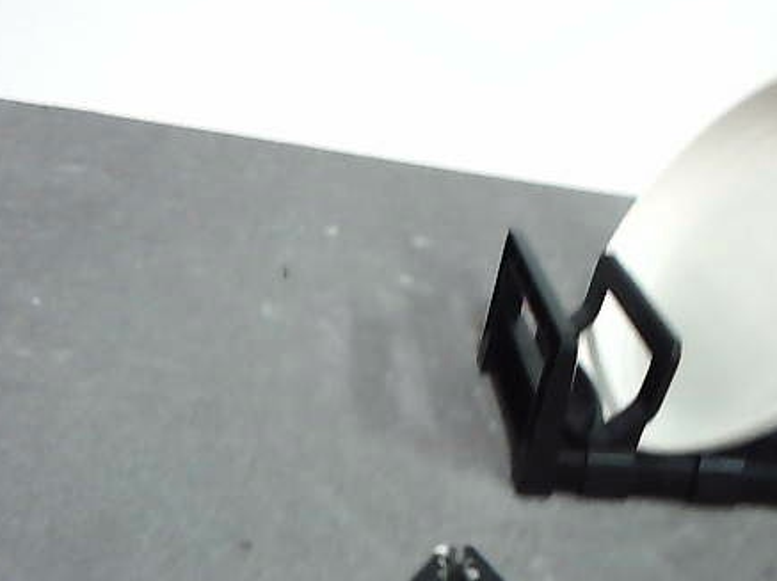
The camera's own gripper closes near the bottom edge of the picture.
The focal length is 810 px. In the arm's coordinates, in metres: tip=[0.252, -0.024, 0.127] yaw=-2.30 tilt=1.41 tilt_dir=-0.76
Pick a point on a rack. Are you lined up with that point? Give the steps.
Rack: at (587, 427)
Going straight down, the gripper lands: below the image
Gap right in the image ≈ 0.081 m
Gap up in the image ≈ 0.224 m
Image right, in the arm's axes = (cos(yaw), sin(yaw)) = (cos(-2.30), sin(-2.30)) = (-0.666, -0.746)
Image up, in the arm's axes = (-sin(yaw), cos(yaw)) = (0.746, -0.666)
Move = gap right × image right + gap up × image up = 0.081 × (-0.666, -0.746) + 0.224 × (0.746, -0.666) = (0.113, -0.210) m
Target = tip + move = (0.252, -0.024) + (0.113, -0.210) = (0.365, -0.234) m
Length of the move = √(0.113² + (-0.210)²) = 0.238 m
Lined up (within 0.02 m)? 0.238 ≥ 0.02, so no
